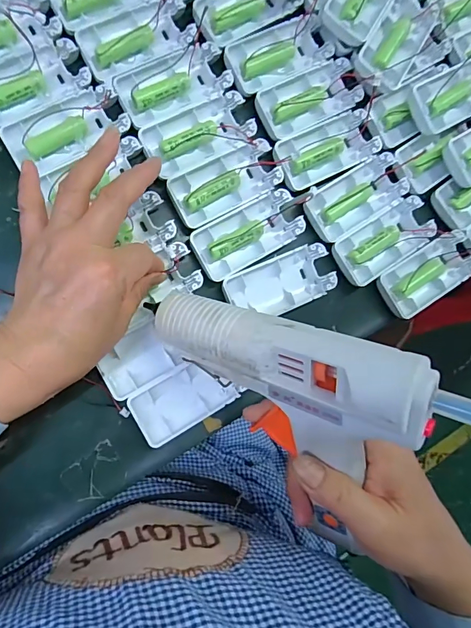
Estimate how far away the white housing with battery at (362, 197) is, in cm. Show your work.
Edge pixels: (306, 214), (394, 159)
Actual size ≈ 9.2 cm
Size in the image = √((394 - 306)² + (214 - 159)²) = 104 px
Focal length ≈ 400 px
Depth = focal length · actual size / size in the image = 400 · 9.2 / 104 = 35.4 cm
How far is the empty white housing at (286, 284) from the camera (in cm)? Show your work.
Edge pixels: (224, 297), (327, 252)
Actual size ≈ 9.4 cm
Size in the image = √((327 - 224)² + (297 - 252)²) = 112 px
Depth = focal length · actual size / size in the image = 400 · 9.4 / 112 = 33.6 cm
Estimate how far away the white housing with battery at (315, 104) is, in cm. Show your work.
Edge pixels: (266, 131), (362, 87)
Actual size ≈ 9.3 cm
Size in the image = √((362 - 266)² + (131 - 87)²) = 106 px
Depth = focal length · actual size / size in the image = 400 · 9.3 / 106 = 35.1 cm
